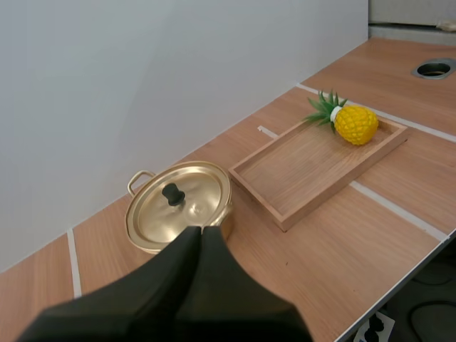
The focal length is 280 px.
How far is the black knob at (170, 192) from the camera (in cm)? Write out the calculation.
Actual span ≈ 3.4 cm
Edges: (164, 186), (181, 203)
Apparent span = √((181 - 164)² + (203 - 186)²) = 24 px
Distance from the camera = focal length · actual span / apparent span = 280 · 3.4 / 24 = 39.7 cm
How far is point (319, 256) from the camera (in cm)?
36.0
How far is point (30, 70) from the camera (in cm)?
40.5
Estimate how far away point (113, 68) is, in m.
0.462
